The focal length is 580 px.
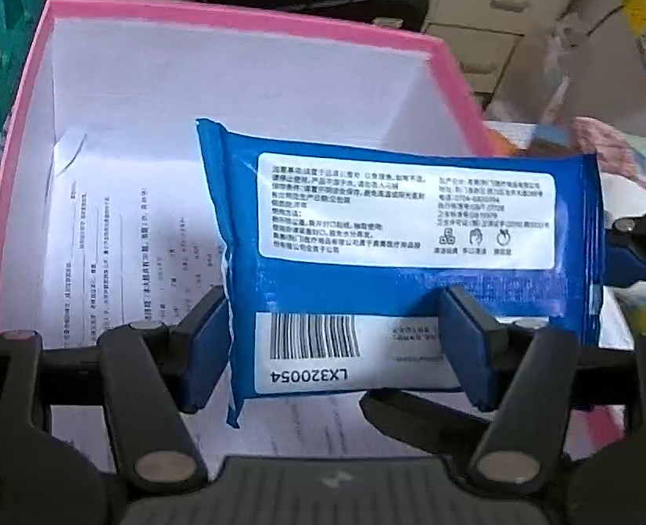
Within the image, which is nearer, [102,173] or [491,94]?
[102,173]

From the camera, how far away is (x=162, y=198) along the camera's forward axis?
318 millimetres

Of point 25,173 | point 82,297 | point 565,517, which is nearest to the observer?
point 565,517

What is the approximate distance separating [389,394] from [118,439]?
0.100 m

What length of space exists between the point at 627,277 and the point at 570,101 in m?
1.239

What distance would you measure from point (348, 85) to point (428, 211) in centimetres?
16.5

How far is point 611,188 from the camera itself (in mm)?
349

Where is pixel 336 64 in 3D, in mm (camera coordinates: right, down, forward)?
(7, -103, 293)

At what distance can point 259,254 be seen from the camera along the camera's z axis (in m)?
0.156

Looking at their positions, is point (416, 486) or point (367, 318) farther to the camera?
point (367, 318)

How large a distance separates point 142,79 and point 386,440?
0.218 m

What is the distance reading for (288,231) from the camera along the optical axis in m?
0.158

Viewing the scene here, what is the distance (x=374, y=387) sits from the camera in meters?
0.160

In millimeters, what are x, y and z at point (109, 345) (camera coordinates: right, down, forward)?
(-39, 16, 102)

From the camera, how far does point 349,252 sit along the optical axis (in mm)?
161

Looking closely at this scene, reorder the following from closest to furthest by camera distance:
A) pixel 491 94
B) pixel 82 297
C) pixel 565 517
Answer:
pixel 565 517
pixel 82 297
pixel 491 94

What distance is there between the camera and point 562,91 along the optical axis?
1183 millimetres

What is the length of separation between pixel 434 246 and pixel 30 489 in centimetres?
13.0

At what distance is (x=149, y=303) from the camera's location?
0.931 ft

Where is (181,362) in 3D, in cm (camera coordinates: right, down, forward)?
(-2.8, 2.0, 11.3)

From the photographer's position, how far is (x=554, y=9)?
1200 mm

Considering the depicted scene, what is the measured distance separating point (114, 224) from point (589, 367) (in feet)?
0.863

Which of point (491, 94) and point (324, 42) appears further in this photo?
point (491, 94)
